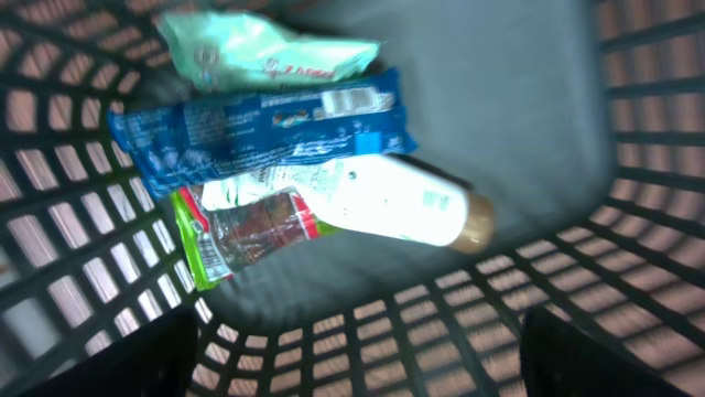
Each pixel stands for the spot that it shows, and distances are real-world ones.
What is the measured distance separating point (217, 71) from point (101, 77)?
0.07 m

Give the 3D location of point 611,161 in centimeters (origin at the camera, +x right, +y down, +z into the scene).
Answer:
(21.0, -3.1, 28.9)

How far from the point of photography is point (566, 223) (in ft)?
1.00

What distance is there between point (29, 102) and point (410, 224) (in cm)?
23.0

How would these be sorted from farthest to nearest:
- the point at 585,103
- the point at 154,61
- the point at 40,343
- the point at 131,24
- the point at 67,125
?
1. the point at 585,103
2. the point at 154,61
3. the point at 67,125
4. the point at 131,24
5. the point at 40,343

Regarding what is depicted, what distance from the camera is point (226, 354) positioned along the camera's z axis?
27.3cm

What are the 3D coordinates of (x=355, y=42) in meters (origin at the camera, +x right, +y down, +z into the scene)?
(0.001, -0.097, 0.221)

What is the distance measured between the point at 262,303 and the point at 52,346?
159 millimetres

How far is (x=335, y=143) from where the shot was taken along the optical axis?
230 mm

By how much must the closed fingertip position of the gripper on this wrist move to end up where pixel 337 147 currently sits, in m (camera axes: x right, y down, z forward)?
(-0.010, -0.068, 0.137)

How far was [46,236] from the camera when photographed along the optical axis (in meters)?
0.18

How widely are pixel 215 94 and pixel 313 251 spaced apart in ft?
0.48

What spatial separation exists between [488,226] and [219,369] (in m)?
0.22

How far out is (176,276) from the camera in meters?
0.27

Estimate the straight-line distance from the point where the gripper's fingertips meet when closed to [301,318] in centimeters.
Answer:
22.9

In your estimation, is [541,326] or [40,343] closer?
[541,326]

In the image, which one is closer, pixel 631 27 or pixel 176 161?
pixel 176 161

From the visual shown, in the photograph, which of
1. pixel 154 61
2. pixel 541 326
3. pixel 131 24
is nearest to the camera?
pixel 541 326

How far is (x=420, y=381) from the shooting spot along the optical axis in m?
0.22

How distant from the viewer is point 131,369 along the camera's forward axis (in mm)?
68

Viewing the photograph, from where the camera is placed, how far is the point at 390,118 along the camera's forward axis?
0.24 m

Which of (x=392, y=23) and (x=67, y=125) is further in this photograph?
(x=392, y=23)

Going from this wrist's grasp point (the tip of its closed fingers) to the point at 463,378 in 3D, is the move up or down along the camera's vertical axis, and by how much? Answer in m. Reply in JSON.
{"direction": "down", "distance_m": 0.073}

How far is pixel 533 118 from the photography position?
289mm

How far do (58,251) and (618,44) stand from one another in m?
0.38

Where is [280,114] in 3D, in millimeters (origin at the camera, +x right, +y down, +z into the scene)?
(-46, -54, 225)

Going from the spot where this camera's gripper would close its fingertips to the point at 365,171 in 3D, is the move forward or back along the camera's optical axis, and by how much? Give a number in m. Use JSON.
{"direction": "forward", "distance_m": 0.152}
